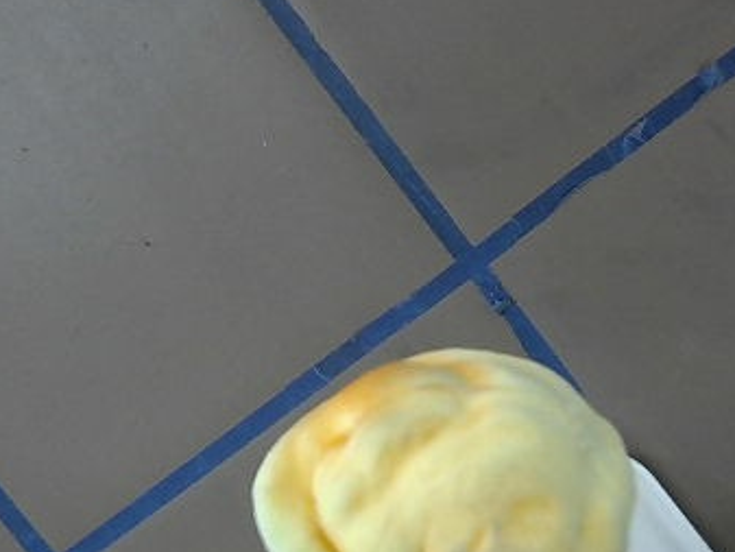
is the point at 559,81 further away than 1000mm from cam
no

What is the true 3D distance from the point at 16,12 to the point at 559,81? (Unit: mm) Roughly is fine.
approx. 238mm

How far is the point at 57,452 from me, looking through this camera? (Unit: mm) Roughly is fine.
approx. 466mm

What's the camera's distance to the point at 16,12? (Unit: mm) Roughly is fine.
approx. 452mm

